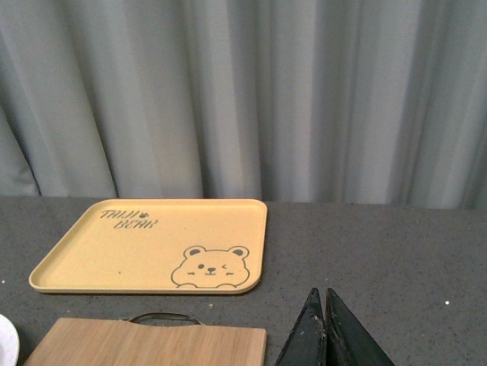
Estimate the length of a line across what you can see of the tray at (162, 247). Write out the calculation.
True size ≈ 31.5 cm
Edge pixels: (55, 246), (262, 246)
Size in the image = 262 - 55 = 207 px
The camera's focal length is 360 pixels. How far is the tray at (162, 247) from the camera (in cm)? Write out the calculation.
Distance from the camera = focal length * true size / size in the image = 360 * 31.5 / 207 = 54.8 cm
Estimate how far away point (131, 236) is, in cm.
57.6
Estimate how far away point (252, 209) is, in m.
0.645
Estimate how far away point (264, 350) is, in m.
0.371
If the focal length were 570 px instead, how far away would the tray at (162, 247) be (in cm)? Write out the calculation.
Distance from the camera = focal length * true size / size in the image = 570 * 31.5 / 207 = 86.7 cm
